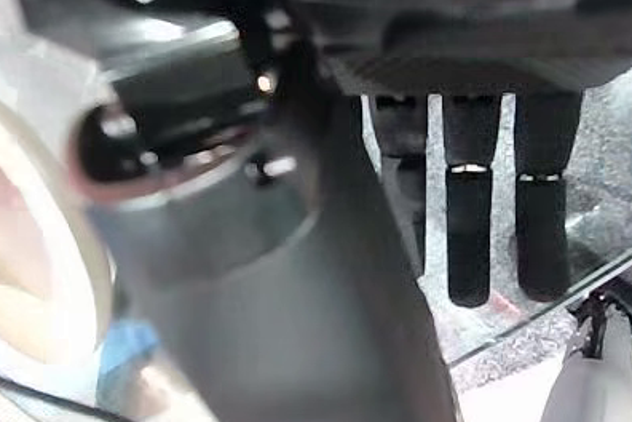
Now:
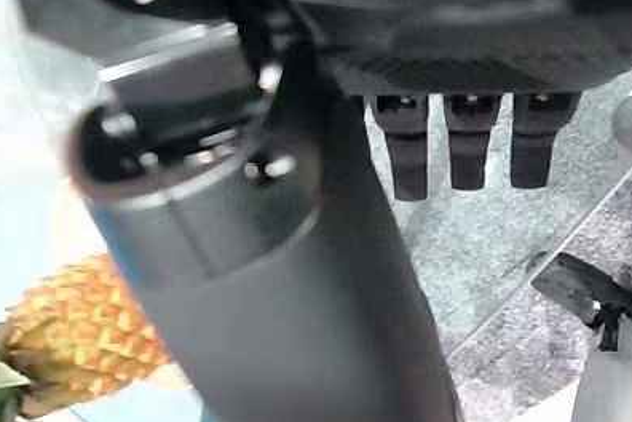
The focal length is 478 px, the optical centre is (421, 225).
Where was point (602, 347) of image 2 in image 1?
[584, 352]
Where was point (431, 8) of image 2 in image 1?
on the gripper
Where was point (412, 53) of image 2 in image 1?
on the gripper
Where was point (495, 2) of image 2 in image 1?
on the gripper
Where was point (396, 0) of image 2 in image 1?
on the gripper
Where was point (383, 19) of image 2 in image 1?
on the gripper
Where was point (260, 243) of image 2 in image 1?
on the gripper
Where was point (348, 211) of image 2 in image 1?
on the gripper
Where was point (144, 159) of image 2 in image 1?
on the gripper
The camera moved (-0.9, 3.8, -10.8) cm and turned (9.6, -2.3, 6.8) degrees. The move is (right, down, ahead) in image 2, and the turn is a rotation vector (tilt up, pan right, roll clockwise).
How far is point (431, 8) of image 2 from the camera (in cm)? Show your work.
Same point in image 1: it moves with the camera, so can't triangulate
Estimated depth ≈ 5.3 cm
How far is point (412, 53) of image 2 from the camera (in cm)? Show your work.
Same point in image 1: it moves with the camera, so can't triangulate
Estimated depth ≈ 6.2 cm
